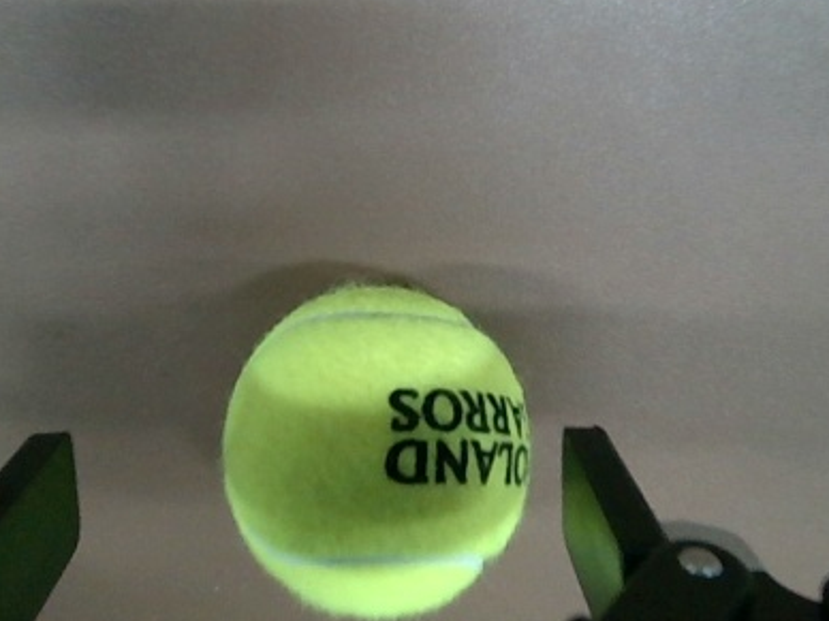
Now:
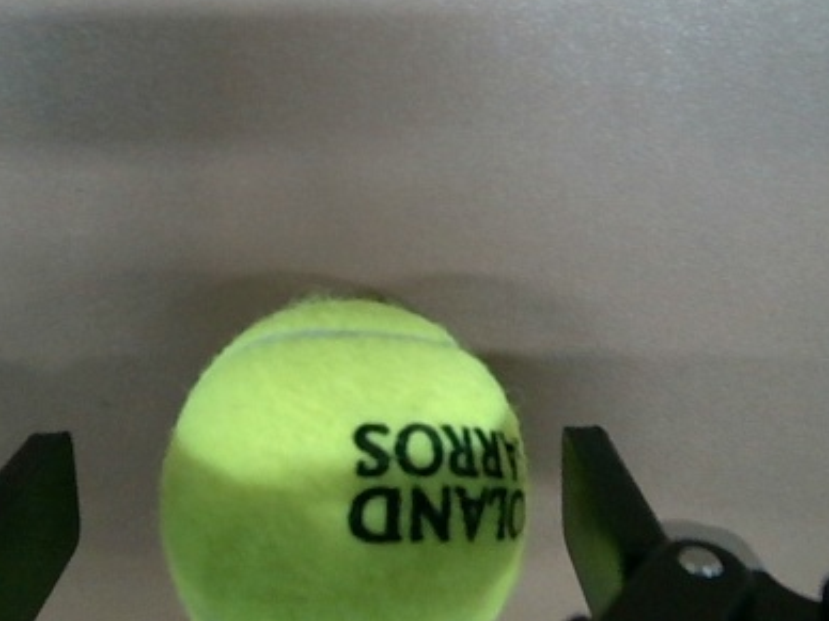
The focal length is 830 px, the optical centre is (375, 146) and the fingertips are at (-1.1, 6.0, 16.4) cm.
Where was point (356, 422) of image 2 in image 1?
[391, 387]
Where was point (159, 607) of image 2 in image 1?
[210, 550]
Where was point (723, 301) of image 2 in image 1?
[704, 289]
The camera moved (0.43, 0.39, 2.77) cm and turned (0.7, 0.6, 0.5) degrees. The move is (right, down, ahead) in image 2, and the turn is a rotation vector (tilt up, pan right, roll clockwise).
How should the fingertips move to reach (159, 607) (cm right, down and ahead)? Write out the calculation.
In image 1: (210, 550)
Lens distortion: small
Without the rotation = (210, 550) rotated by (-0.7, -0.6, -0.5) degrees = (204, 565)
Shift in x = 204 - 159 = 45 px
Pixels from centre = 204 - 375 = -171 px
Depth = (focal length × move right - pixels from centre × move ahead) / shift = (830 × 0.43 - (-171) × 2.77) / 45 = (356.9 - (-473.67)) / 45 = 830.57 / 45 = 18.5 cm
Right of the camera ≈ -4.9 cm
Down from the camera ≈ 10.4 cm
Offset = (right, down, depth) - fingertips = (-4.9, 10.4, 18.5) - (-1.1, 6.0, 16.4) = (-3.8, 4.4, 2.1) cm
If I closed now, would that point be between the fingertips? no
